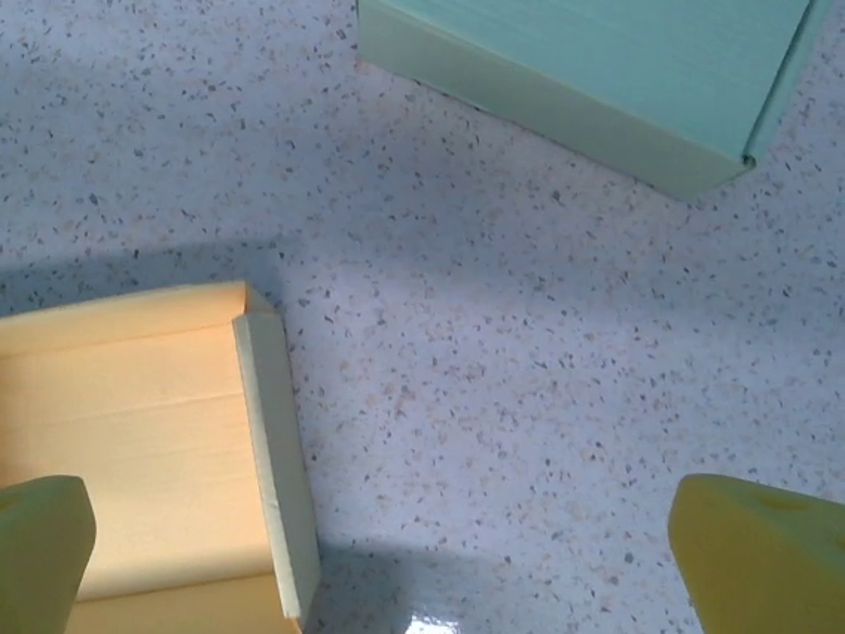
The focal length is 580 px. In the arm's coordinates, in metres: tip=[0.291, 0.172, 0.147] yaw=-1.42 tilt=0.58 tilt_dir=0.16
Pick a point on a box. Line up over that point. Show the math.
Box: pixel (647, 45)
Going straight down, the gripper lands at: (381, 420)
Gap right in the image ≈ 0.093 m
Gap up in the image ≈ 0.128 m
Image right, in the arm's axes = (cos(yaw), sin(yaw)) = (cos(-1.42), sin(-1.42)) = (0.150, -0.989)
Image up, in the arm's axes = (-sin(yaw), cos(yaw)) = (0.989, 0.150)
Move = gap right × image right + gap up × image up = 0.093 × (0.150, -0.989) + 0.128 × (0.989, 0.150) = (0.141, -0.073) m
Goal = tip + move = (0.291, 0.172) + (0.141, -0.073) = (0.432, 0.099) m
Length of the move = √(0.141² + (-0.073)²) = 0.159 m
Lined up before the move (within 0.02 m)? 0.159 ≥ 0.02, so no
